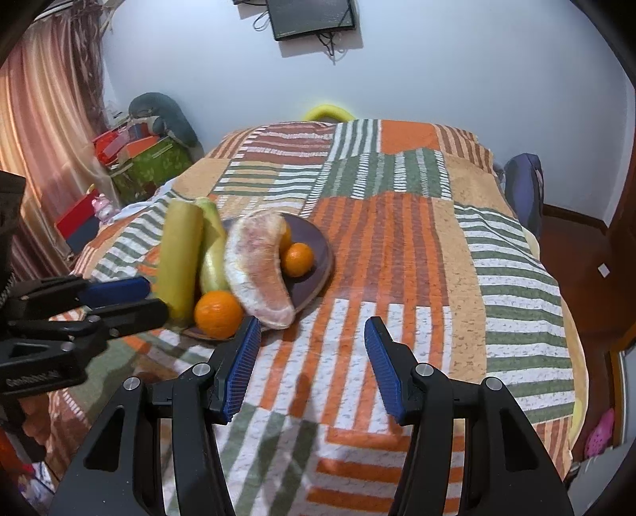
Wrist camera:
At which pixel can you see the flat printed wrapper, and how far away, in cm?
I can't see the flat printed wrapper here.
